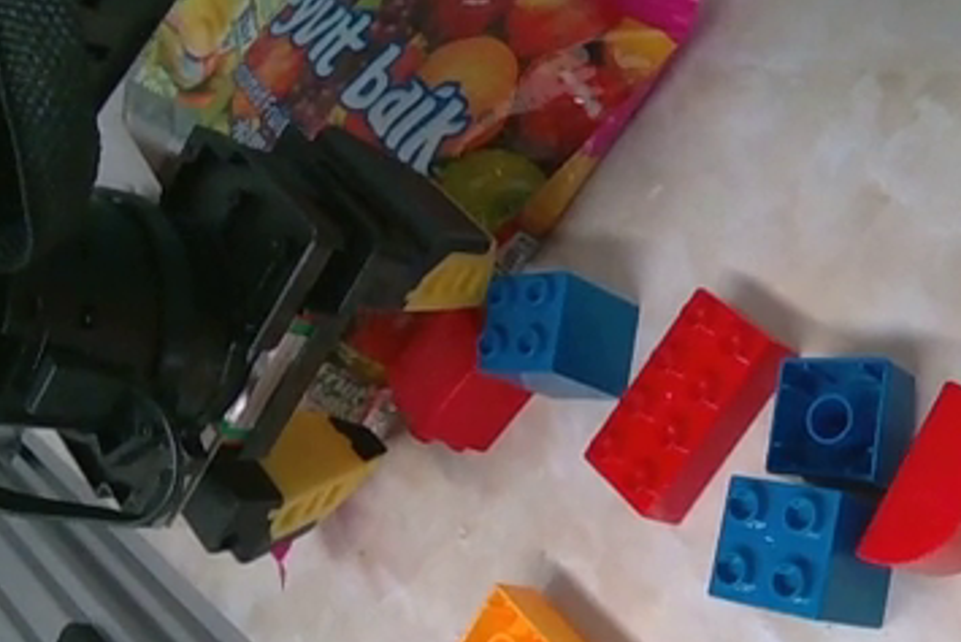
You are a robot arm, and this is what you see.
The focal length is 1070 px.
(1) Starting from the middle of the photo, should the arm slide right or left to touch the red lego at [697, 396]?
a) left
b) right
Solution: b
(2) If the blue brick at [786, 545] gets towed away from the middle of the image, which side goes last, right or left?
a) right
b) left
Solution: b
